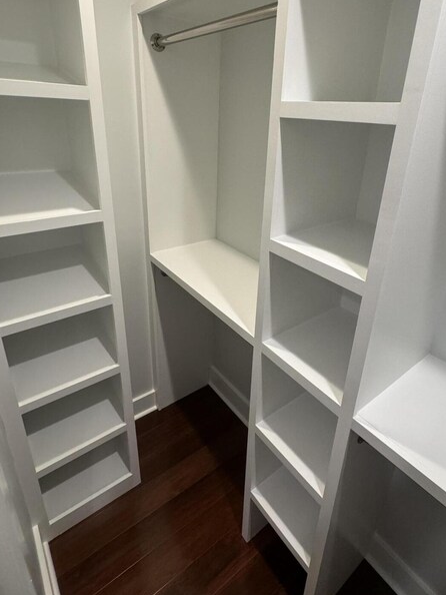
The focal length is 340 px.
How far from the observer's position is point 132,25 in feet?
3.94

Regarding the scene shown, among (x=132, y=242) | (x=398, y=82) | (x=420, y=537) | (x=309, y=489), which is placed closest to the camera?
(x=398, y=82)

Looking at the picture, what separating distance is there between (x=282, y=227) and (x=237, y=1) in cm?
84

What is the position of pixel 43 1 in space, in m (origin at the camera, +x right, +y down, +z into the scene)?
(-0.60, -1.00, 1.05)

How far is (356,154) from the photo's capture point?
958mm

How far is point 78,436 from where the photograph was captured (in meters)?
1.57

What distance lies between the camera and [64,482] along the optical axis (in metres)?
1.69

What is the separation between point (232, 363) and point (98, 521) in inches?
35.9

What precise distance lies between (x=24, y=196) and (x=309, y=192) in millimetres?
945

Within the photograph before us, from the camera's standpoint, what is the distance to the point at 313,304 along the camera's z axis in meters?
1.14

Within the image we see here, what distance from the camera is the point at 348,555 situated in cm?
134

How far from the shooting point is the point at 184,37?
41.4 inches

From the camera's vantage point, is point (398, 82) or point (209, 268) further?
point (209, 268)

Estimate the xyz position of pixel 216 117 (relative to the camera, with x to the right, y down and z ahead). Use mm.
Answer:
(-30, -863, 1520)

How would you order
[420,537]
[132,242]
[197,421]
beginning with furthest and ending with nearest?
[197,421], [132,242], [420,537]

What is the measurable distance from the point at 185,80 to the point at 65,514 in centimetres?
187

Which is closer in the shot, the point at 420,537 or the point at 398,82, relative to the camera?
the point at 398,82

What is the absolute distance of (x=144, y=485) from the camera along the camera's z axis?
178cm

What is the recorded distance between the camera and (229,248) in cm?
172

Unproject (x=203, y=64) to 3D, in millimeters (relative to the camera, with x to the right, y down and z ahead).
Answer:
(-86, -1025, 1367)

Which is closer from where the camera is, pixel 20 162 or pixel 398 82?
pixel 398 82

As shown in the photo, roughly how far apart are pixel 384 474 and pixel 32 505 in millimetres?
1280

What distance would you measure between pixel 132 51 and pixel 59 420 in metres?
1.56
